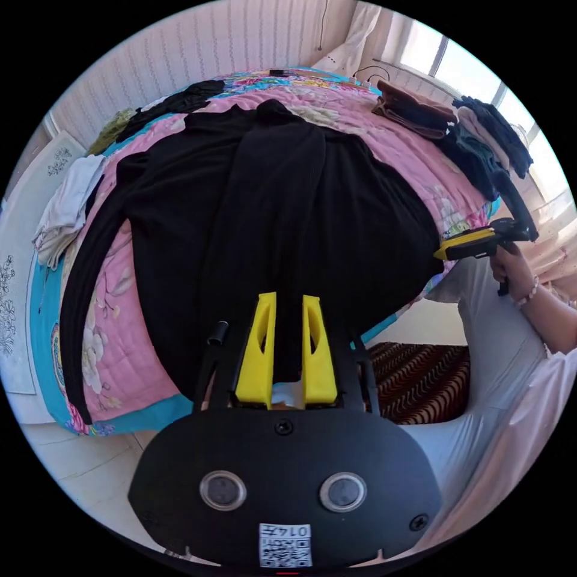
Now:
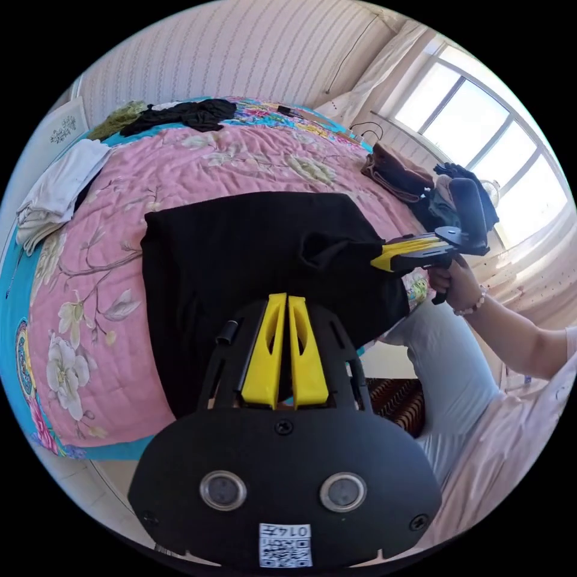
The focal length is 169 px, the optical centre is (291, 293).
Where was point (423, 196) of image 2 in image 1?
[448, 131]
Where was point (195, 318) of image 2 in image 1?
[178, 278]
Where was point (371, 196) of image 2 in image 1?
[386, 132]
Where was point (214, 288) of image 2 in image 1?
[195, 244]
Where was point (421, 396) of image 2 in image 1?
[466, 367]
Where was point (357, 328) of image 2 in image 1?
[381, 275]
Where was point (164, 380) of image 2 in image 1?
[157, 344]
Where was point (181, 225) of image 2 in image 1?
[165, 194]
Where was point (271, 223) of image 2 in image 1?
[257, 168]
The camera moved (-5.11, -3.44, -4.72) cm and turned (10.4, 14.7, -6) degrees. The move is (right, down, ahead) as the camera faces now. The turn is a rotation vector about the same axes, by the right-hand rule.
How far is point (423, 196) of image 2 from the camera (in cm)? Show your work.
Same point in image 1: (448, 131)
Lens distortion: too large to triangulate
Depth ≈ 52.2 cm
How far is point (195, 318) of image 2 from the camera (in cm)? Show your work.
Same point in image 1: (178, 278)
Lens distortion: too large to triangulate
Depth ≈ 17.6 cm
